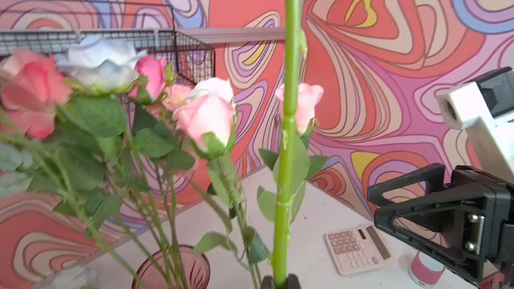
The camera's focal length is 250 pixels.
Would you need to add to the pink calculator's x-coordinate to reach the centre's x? No.
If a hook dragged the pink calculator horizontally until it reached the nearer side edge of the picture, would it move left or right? Right.
